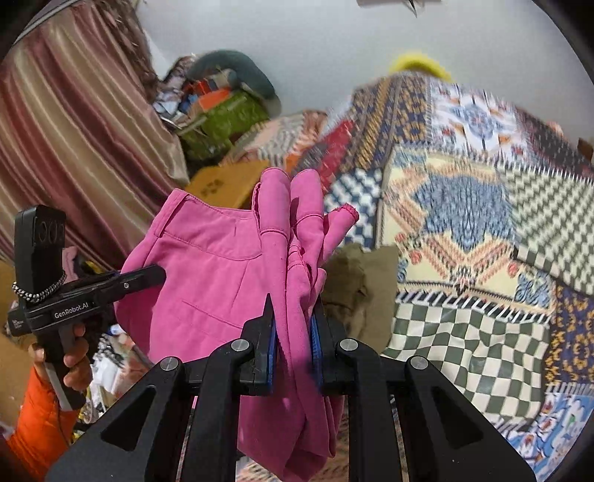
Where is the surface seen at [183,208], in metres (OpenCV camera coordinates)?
(-0.104, -0.036, 0.205)

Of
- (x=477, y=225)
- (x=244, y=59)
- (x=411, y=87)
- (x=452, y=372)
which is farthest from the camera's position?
(x=244, y=59)

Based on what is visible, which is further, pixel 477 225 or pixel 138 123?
pixel 138 123

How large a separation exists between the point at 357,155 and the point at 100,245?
4.967 ft

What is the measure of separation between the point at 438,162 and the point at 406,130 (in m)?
0.093

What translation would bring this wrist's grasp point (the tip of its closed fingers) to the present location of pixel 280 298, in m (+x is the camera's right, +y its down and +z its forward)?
(-0.006, -0.012, -0.024)

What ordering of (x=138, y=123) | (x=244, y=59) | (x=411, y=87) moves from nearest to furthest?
(x=411, y=87) → (x=244, y=59) → (x=138, y=123)

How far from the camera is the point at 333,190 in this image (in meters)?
0.337

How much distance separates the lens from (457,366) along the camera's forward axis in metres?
0.120

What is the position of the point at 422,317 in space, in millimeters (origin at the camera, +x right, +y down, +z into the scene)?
(118, 65, 174)

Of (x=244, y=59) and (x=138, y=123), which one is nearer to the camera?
(x=244, y=59)

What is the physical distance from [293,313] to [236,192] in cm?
52.5

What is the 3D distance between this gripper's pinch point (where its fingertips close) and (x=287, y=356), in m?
0.038

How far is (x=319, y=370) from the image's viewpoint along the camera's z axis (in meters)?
0.071

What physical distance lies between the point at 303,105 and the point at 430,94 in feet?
3.789

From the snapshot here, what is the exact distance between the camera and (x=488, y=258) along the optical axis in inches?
6.04

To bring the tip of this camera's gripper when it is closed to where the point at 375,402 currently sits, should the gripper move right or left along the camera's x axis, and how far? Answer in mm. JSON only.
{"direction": "right", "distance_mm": 22}

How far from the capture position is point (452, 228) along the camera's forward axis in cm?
19.2

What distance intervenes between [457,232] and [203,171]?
803 millimetres

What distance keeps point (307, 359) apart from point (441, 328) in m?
0.142

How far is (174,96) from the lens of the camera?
1192 mm

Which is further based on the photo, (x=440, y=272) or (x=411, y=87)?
(x=411, y=87)

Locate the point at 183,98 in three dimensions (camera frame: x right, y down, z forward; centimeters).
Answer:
(-71.8, -99.3, 118.9)

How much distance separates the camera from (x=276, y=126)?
31.24 inches

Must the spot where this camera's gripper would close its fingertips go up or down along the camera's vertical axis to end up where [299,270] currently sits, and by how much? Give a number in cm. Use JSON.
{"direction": "up", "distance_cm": 2.5}

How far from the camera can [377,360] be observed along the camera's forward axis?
0.221ft

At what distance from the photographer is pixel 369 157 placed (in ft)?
1.063
